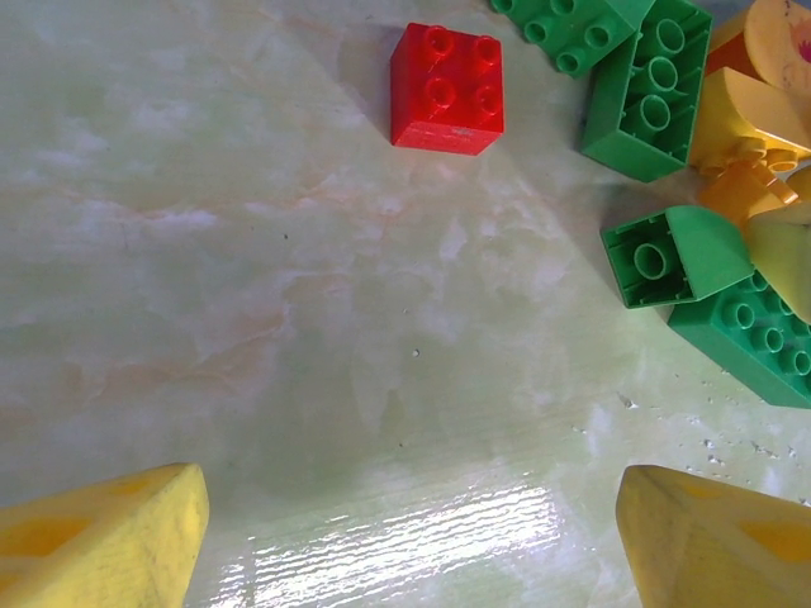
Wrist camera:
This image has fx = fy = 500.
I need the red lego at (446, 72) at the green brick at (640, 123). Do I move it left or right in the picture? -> Right
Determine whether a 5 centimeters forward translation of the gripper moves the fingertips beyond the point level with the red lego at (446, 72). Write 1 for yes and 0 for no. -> 0
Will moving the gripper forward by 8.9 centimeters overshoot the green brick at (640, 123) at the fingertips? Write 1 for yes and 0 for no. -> 0
